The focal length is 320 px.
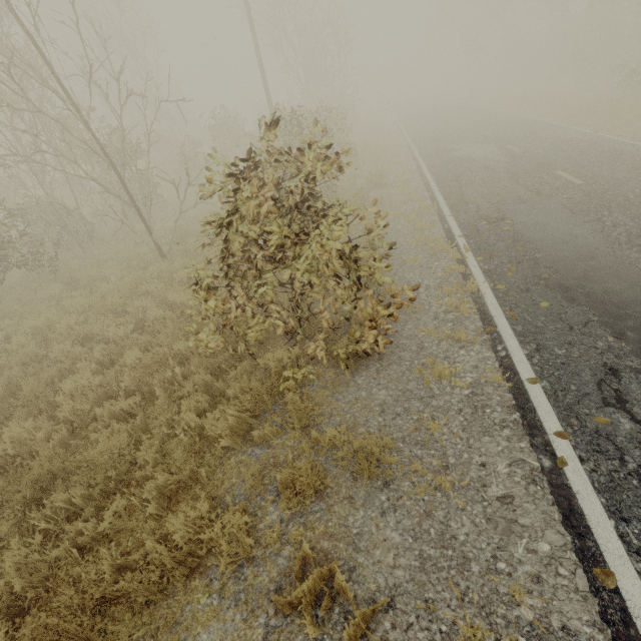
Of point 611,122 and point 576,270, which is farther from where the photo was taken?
point 611,122

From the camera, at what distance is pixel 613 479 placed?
3.03 metres

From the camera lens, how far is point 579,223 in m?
7.08

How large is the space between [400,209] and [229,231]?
8.21 metres

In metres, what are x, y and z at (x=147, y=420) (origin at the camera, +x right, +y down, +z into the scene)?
(-2.73, 1.57, 5.06)

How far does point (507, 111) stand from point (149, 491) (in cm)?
2985

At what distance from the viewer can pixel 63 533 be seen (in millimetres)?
3887

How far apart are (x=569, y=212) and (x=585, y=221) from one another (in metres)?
0.63

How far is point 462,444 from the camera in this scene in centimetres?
375

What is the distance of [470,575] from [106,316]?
27.0 ft

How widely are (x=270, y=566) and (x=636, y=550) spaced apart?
3122 millimetres

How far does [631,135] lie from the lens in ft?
43.0

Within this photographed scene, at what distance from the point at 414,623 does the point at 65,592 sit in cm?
304

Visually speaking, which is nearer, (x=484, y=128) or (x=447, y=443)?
(x=447, y=443)

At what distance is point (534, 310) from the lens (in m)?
5.12

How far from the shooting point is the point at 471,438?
3785 millimetres

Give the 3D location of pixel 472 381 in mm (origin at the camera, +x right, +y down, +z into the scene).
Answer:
(2097, 837, 4430)

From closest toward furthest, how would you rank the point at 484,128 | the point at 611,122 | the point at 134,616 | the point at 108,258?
1. the point at 134,616
2. the point at 108,258
3. the point at 611,122
4. the point at 484,128

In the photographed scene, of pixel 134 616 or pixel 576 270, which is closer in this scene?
pixel 134 616

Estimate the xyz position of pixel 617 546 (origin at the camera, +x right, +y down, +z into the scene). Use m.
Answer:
(2.45, 1.86, 2.65)

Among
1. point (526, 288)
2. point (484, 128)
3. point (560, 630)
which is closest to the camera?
point (560, 630)

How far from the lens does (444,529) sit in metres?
3.09

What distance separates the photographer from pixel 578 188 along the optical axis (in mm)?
8688
